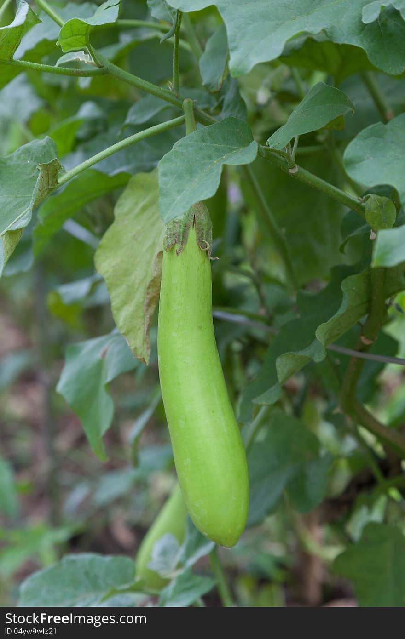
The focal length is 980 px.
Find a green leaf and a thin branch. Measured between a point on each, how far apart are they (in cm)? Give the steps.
Green leaf: pixel (129, 270), depth ≈ 66.9 cm
Thin branch: pixel (271, 225), depth ≈ 78.6 cm
Gap across the image ≈ 11.3 cm
Depth gap = 78.6 − 66.9 = 11.7 cm
Straight-line distance = √(gap across the image² + depth gap²) = √(11.3² + 11.7²) = 16.3 cm
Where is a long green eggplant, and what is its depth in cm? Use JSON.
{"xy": [198, 394], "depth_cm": 57.1}
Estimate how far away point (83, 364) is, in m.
0.818
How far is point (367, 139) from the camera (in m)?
0.570
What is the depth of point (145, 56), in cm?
94.4
